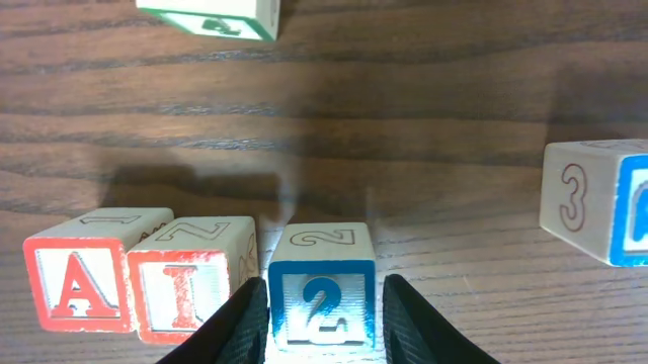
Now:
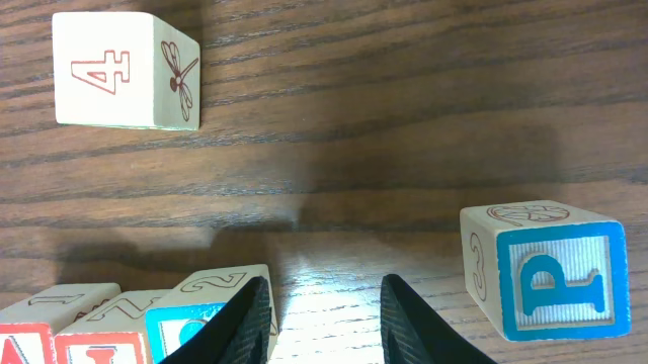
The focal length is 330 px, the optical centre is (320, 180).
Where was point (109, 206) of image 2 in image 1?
[164, 124]
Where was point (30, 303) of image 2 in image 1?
[84, 222]
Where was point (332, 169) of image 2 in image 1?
[419, 95]
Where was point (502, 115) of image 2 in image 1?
[605, 48]
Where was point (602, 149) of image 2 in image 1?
out of view
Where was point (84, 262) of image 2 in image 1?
[132, 185]
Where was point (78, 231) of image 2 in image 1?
[126, 150]
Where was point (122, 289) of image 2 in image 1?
[175, 214]
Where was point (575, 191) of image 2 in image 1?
out of view
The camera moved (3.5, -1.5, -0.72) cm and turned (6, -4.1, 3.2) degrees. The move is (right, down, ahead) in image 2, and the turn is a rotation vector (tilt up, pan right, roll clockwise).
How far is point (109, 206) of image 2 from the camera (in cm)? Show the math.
In image 1: (164, 124)
Lens distortion: small
With the camera's turn undone = (164, 124) rotated by (-6, 4.1, -3.2) degrees = (192, 168)
Shift in x = 192 − 109 = 83 px
Pixels from centre = 192 − 320 = -128 px
Depth = (focal length × move right − pixels from centre × move ahead) / shift = (330 × 3.5 − (-128) × (-0.72)) / 83 = (1155 − 92.16) / 83 = 1062.84 / 83 = 12.8 cm
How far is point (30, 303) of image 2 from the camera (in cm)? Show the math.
In image 1: (84, 222)
Lens distortion: small
With the camera's turn undone = (84, 222) rotated by (-6, 4.1, -3.2) degrees = (117, 267)
Shift in x = 117 − 30 = 87 px
Pixels from centre = 117 − 320 = -203 px
Depth = (focal length × move right − pixels from centre × move ahead) / shift = (330 × 3.5 − (-203) × (-0.72)) / 87 = (1155 − 146.16) / 87 = 1008.84 / 87 = 11.6 cm
